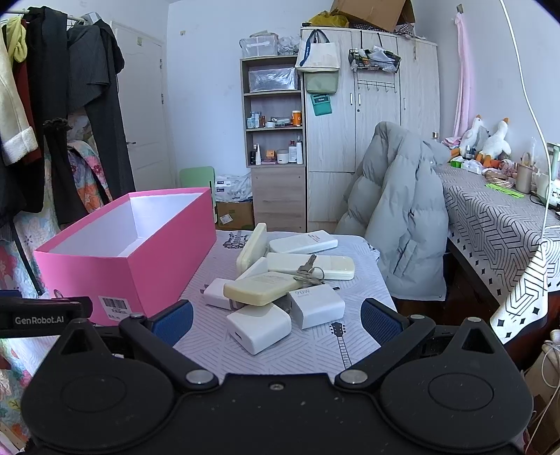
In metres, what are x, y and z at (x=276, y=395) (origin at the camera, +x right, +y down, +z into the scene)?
(0.000, 0.034, 0.052)

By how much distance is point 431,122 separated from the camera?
1.683 meters

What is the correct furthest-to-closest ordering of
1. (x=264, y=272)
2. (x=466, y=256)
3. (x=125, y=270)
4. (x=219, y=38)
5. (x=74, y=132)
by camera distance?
(x=219, y=38), (x=74, y=132), (x=466, y=256), (x=264, y=272), (x=125, y=270)

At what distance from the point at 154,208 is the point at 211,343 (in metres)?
0.349

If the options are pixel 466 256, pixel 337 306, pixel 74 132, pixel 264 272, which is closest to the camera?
pixel 337 306

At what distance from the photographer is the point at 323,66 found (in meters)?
1.498

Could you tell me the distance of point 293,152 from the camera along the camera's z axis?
2.026m

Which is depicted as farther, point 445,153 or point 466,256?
point 445,153

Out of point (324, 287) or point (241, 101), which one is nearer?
point (324, 287)

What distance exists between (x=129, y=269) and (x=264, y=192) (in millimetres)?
1952

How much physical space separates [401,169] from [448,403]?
832 mm

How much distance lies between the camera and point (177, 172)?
242.9 cm

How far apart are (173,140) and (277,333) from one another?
2500mm

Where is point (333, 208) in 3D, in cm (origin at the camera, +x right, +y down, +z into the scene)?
(45.4, -29.3, 209.6)

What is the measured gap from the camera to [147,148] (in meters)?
1.917

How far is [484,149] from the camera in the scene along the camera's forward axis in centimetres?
104.4

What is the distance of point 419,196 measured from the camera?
2.466ft

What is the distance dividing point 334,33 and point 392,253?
1.747m

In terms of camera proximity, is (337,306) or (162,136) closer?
(337,306)

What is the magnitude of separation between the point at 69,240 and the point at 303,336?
15.26 inches

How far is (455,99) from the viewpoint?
1.391 m

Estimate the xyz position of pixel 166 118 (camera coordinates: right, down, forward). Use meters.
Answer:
(-1.055, -1.198, 2.144)

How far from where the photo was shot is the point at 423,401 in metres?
0.044
